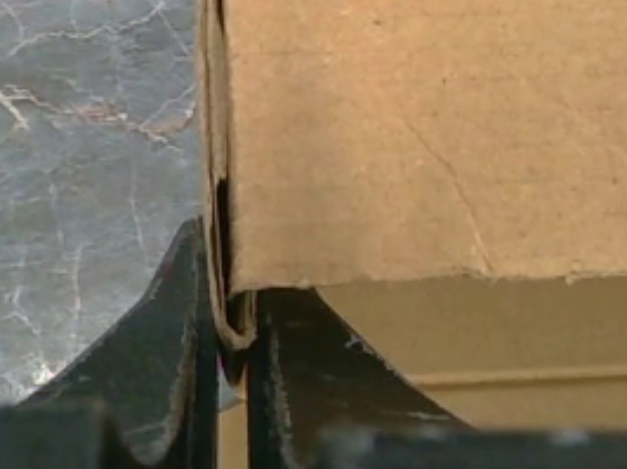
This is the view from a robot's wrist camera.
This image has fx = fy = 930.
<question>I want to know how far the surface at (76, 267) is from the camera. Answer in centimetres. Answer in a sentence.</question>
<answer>Judging by eye, the surface at (76, 267) is 18.8 centimetres from the camera.</answer>
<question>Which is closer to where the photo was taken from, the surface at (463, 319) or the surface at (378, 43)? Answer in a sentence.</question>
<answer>Checking the surface at (463, 319) against the surface at (378, 43), the one with less depth is the surface at (378, 43).</answer>
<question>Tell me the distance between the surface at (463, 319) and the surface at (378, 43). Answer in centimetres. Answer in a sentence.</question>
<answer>Measured in 3D, the distance from the surface at (463, 319) to the surface at (378, 43) is 10.1 centimetres.</answer>
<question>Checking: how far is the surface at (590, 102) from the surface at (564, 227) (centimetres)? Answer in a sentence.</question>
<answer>The surface at (564, 227) lies at a distance from the surface at (590, 102) of about 1.3 centimetres.</answer>
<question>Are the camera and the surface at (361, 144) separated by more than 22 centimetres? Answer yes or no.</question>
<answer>No</answer>
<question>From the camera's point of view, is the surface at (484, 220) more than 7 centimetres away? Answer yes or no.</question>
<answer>Yes</answer>
